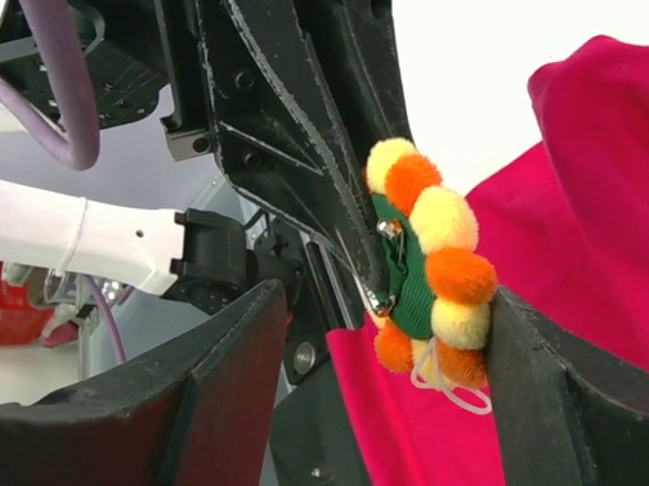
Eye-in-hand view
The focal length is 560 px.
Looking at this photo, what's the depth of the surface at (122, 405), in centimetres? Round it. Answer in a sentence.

The surface at (122, 405) lies at roughly 7 centimetres from the camera.

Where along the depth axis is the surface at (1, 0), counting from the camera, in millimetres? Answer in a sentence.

In camera coordinates, the surface at (1, 0) has a depth of 292 millimetres.

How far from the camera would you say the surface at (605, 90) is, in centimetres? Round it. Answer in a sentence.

In this image, the depth of the surface at (605, 90) is roughly 26 centimetres.

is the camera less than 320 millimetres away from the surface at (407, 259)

yep

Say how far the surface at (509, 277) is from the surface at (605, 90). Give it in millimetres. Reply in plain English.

Straight-line distance, the surface at (509, 277) to the surface at (605, 90): 181 millimetres.

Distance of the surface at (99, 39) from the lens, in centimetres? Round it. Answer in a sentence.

Looking through the camera, the surface at (99, 39) is about 25 centimetres away.

